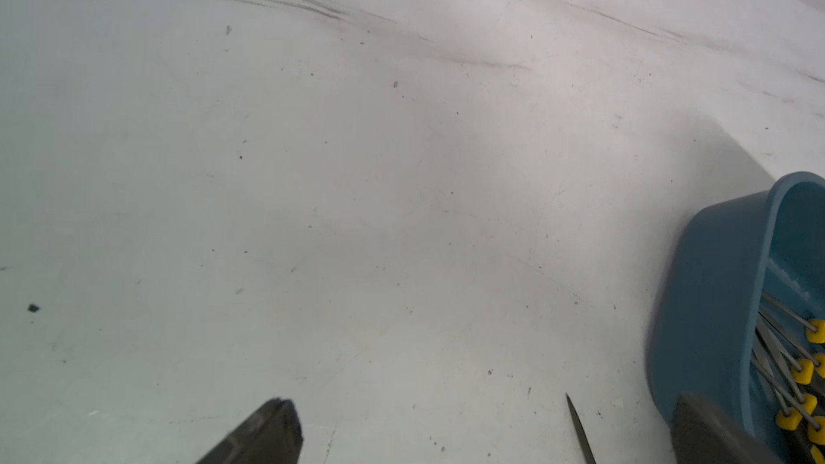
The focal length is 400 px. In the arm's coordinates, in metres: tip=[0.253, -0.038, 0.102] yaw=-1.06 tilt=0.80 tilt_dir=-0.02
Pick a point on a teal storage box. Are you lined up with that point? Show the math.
Teal storage box: pixel (792, 253)
Spot straight below the gripper: (376, 350)
Gap right in the image ≈ 0.284 m
Gap up in the image ≈ 0.043 m
Image right, in the arm's axes = (cos(yaw), sin(yaw)) = (cos(-1.06), sin(-1.06)) = (0.489, -0.872)
Image up, in the arm's axes = (-sin(yaw), cos(yaw)) = (0.872, 0.489)
Move = gap right * image right + gap up * image up = 0.284 * (0.489, -0.872) + 0.043 * (0.872, 0.489) = (0.176, -0.227) m
Target = tip + move = (0.253, -0.038) + (0.176, -0.227) = (0.429, -0.265) m
Length of the move = sqrt(0.176^2 + (-0.227)^2) = 0.287 m
Lined up (within 0.02 m)? 0.287 >= 0.02, so no
